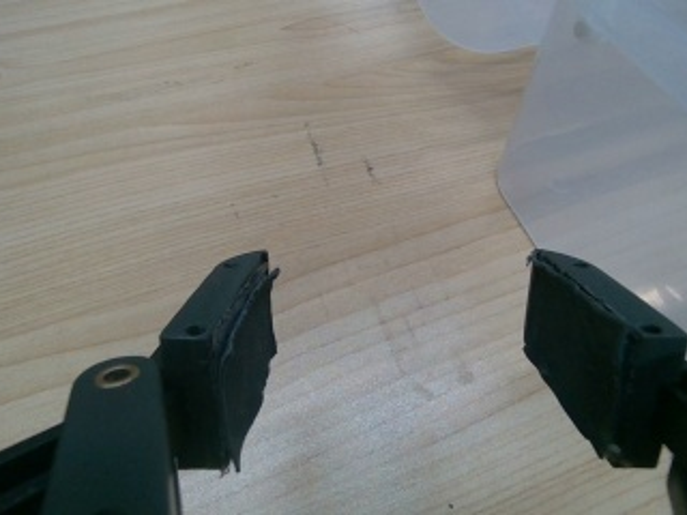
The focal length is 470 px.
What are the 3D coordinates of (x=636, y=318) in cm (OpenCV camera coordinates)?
(4.6, 1.0, 7.2)

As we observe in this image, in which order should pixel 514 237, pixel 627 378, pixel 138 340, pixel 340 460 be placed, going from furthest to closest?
pixel 514 237 → pixel 138 340 → pixel 340 460 → pixel 627 378

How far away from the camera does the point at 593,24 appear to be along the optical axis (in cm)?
12.7

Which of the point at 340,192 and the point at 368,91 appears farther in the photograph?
the point at 368,91

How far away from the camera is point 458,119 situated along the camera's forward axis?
0.233 m

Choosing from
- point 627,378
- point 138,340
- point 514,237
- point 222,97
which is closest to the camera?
point 627,378

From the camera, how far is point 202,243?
19.5 cm

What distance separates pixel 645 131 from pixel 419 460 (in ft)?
0.392

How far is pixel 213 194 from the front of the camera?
209mm

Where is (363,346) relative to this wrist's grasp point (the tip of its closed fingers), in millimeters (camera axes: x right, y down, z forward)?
(-4, 26, 59)

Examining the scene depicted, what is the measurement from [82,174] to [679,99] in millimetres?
226

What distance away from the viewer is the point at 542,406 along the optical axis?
6.27 inches

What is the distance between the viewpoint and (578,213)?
164 millimetres

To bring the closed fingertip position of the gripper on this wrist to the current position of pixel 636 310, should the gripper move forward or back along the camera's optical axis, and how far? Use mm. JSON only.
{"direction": "back", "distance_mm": 39}

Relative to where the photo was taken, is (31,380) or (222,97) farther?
(222,97)

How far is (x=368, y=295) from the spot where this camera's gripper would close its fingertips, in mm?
70

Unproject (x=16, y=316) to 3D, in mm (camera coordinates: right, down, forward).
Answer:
(-124, 22, 178)

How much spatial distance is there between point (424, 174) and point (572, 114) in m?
0.073

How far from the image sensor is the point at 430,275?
187 millimetres

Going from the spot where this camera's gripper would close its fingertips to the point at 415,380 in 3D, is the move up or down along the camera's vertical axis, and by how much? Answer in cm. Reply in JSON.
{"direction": "down", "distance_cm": 3.6}

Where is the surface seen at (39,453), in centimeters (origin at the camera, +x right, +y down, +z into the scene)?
(-4.0, 2.6, 6.2)

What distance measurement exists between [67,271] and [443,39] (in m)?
0.228

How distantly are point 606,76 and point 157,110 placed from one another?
0.200 m

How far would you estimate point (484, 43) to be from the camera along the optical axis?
0.254 m

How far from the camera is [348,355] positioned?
0.170 metres

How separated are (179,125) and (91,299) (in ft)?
0.317

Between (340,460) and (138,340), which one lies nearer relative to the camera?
(340,460)
